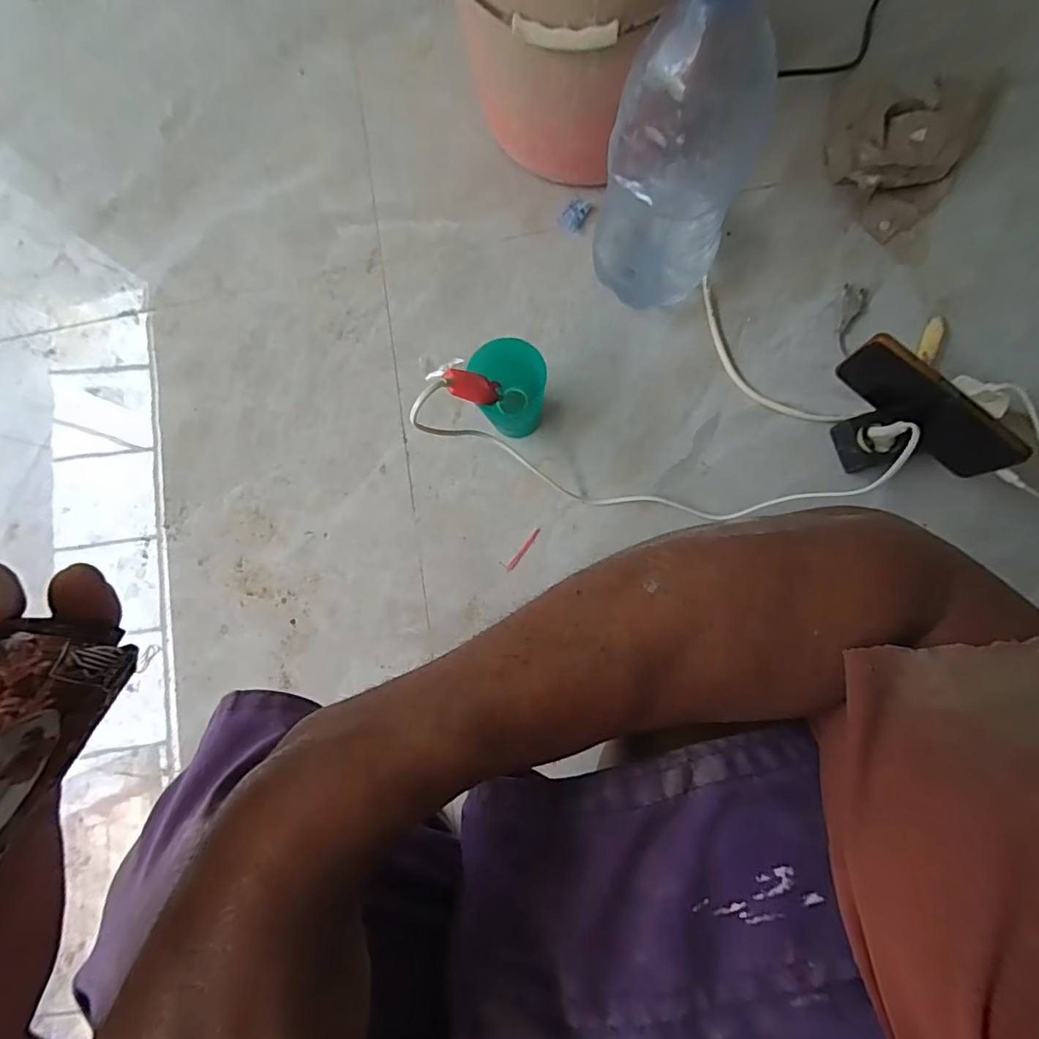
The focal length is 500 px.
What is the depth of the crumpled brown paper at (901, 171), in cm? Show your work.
Edge pixels: (824, 138), (980, 137)
True size ≈ 17.7 cm
Size in pixels = √((980 − 824)² + (138 − 137)²) = 156 px
Depth = focal length × true size / size in pixels = 500 × 17.7 / 156 = 56.7 cm
